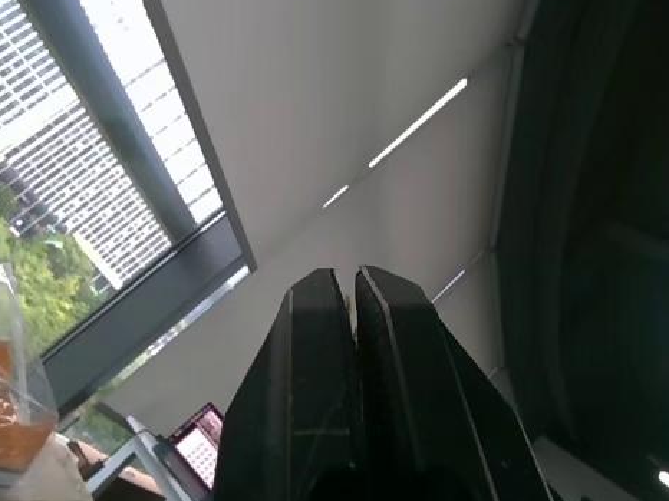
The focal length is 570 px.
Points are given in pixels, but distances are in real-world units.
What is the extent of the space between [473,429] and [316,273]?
0.118 feet

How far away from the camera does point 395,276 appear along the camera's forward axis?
90 mm

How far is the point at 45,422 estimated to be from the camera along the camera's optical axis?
0.500 meters

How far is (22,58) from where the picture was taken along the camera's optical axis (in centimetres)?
121.7

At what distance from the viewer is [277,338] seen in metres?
0.074

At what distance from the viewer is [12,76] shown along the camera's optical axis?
122.1 cm

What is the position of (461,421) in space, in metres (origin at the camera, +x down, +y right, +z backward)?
(0.019, 0.014, -0.063)

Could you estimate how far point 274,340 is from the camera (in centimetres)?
7.4

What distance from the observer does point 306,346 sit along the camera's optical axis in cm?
7.1

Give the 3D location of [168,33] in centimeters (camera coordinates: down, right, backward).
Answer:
(-42.3, -32.2, -108.1)

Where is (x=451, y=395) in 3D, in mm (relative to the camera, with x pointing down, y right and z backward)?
(17, 13, -65)

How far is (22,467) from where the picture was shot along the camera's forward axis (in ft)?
1.511

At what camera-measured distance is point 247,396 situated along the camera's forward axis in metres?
0.069
